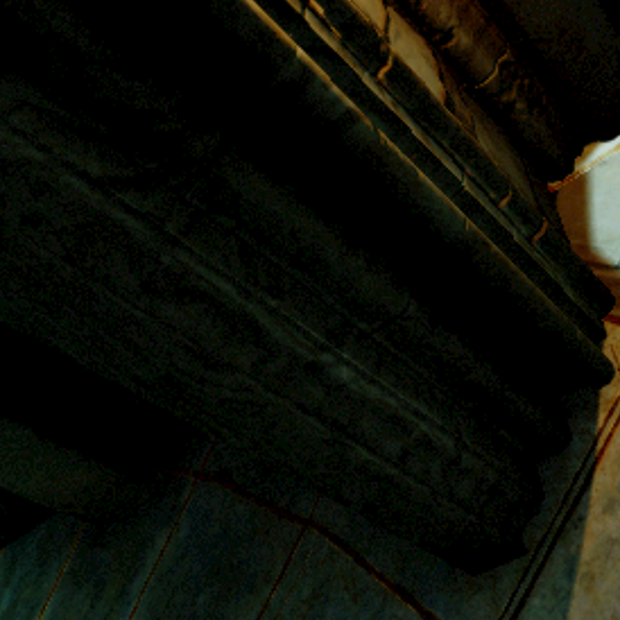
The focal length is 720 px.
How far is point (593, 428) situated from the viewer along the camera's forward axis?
2.15 m

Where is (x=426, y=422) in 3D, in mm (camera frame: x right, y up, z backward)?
(308, -273, -1864)

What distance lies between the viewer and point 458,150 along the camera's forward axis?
6.06ft

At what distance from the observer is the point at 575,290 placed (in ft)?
7.28

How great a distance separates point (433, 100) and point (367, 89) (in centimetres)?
23

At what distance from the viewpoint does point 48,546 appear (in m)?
4.18

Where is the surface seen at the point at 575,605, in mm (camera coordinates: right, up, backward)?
(714, -765, -1950)

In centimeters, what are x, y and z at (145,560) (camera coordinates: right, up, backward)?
(-69, -107, -348)

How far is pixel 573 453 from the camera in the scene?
216 cm

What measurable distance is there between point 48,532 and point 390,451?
9.85 feet

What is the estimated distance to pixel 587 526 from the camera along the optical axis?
203 cm

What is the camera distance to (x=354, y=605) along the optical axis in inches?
98.2

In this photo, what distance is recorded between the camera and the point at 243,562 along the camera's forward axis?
118 inches

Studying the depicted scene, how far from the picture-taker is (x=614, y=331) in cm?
226

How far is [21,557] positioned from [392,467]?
3.20 metres
